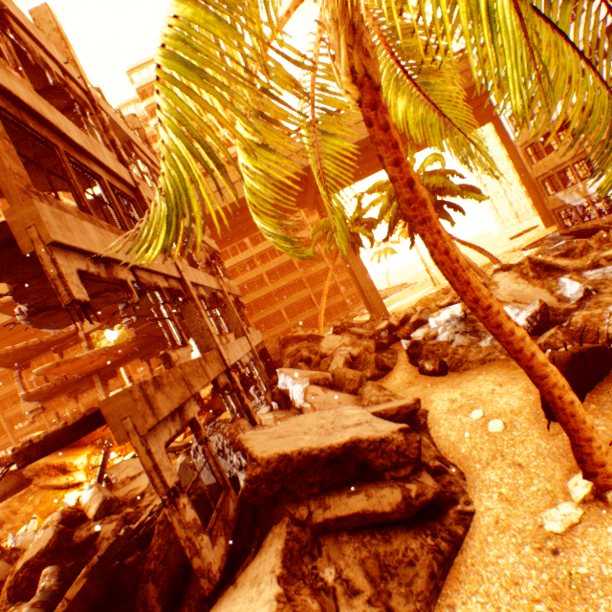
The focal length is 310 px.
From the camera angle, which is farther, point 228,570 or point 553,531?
point 228,570

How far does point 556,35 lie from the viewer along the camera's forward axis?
2.49m

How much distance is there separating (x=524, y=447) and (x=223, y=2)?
7207 millimetres

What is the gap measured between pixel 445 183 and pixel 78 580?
25.9 meters

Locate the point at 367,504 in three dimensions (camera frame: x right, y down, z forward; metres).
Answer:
(0.99, 3.18, 4.90)

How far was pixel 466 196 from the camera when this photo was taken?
22.0m

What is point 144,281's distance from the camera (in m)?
6.79

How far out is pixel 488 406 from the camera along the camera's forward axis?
22.8 ft

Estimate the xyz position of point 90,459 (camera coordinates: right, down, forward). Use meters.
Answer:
(-12.00, 8.54, 17.03)

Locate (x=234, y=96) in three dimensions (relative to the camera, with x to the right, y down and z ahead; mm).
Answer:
(-427, -1259, 1835)

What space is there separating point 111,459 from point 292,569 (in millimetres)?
15113

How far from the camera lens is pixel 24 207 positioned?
432 centimetres

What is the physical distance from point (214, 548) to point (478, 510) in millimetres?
4157

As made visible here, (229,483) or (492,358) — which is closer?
(229,483)

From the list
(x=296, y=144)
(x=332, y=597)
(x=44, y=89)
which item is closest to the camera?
(x=332, y=597)

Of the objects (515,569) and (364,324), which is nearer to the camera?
(515,569)

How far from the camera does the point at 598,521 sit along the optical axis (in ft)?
13.0

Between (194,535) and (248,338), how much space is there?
9983 mm

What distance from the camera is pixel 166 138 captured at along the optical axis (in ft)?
5.78

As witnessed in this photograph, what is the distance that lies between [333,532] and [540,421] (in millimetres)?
4391

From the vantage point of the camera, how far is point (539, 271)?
456 inches

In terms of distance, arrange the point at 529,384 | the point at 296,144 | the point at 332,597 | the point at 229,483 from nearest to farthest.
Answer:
the point at 332,597, the point at 229,483, the point at 529,384, the point at 296,144

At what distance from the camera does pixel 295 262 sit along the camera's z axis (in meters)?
45.6
